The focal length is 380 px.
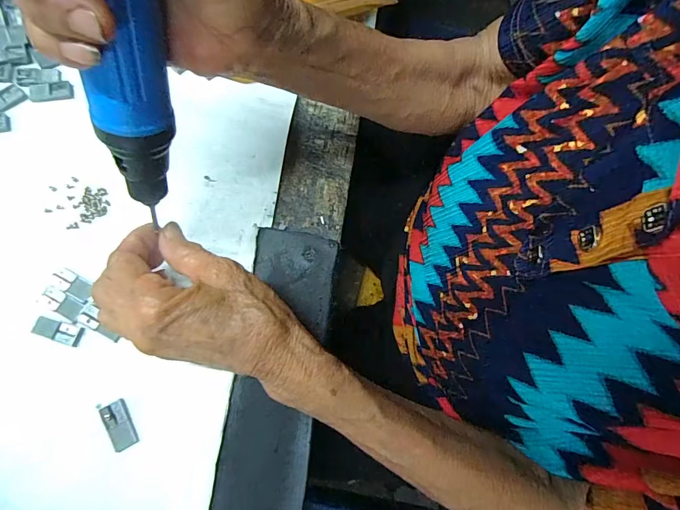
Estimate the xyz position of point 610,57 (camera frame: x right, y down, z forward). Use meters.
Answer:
(0.120, -0.088, 0.170)

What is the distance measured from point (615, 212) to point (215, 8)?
0.183 meters

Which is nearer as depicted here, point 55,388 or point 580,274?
point 580,274

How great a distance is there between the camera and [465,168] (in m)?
0.256

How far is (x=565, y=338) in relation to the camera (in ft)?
0.640

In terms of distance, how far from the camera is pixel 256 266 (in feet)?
0.851

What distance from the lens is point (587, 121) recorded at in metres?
0.188

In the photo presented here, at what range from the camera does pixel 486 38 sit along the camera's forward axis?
0.839 feet

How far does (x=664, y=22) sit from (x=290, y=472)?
280 mm

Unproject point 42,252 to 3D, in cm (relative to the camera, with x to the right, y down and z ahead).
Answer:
(-19.7, -0.1, 25.5)

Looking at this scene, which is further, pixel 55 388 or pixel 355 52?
pixel 55 388

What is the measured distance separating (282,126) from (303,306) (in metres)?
0.141

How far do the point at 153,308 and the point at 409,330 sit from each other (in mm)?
211

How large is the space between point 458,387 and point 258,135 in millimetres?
234

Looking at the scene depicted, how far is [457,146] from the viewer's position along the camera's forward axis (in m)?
0.291

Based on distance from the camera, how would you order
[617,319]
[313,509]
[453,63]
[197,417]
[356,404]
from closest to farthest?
1. [617,319]
2. [356,404]
3. [197,417]
4. [453,63]
5. [313,509]

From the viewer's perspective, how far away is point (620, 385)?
168 millimetres

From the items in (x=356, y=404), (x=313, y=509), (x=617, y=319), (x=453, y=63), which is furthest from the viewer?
(x=313, y=509)

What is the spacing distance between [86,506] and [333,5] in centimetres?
40.9

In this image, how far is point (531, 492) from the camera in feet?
0.693

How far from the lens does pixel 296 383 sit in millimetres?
202

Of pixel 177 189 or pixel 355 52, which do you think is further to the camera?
pixel 177 189

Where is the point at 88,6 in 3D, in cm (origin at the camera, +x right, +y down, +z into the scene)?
(-7.8, -7.7, 11.8)
